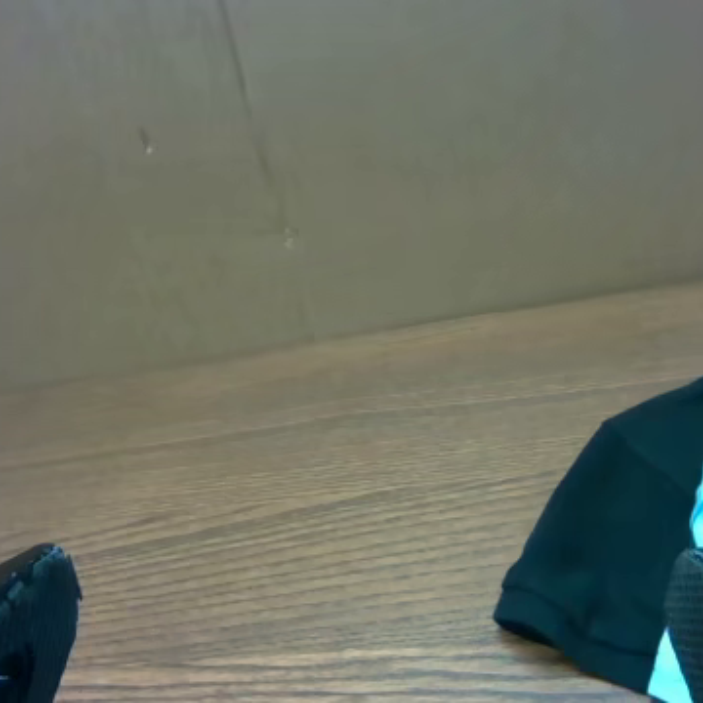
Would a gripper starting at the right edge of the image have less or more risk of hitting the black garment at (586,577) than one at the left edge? more
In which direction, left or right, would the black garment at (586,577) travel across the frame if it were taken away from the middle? right
